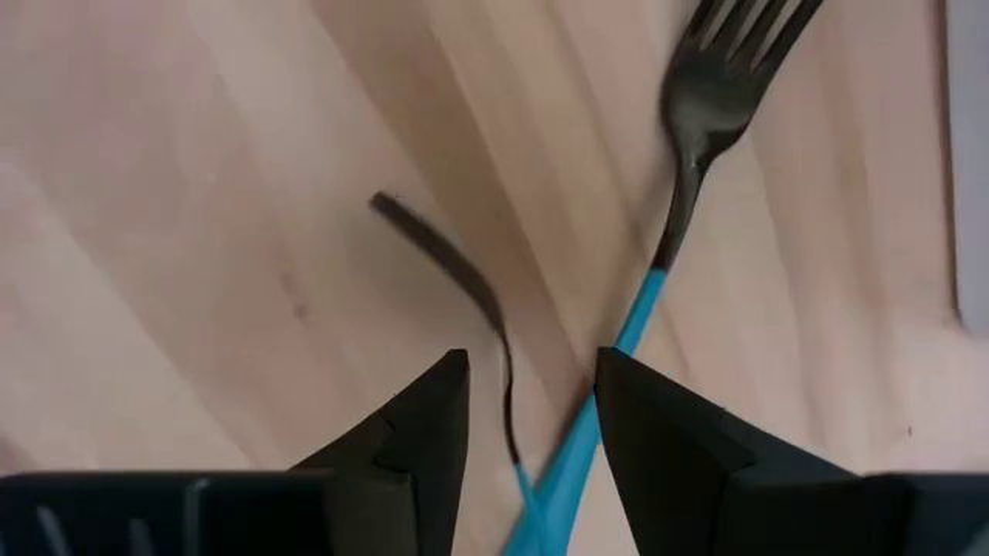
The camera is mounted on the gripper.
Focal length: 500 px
The arm brings its fingertips to the blue-handled fork at (685, 170) by translating the gripper 0.04m to the right, 0.04m up and 0.03m forward.
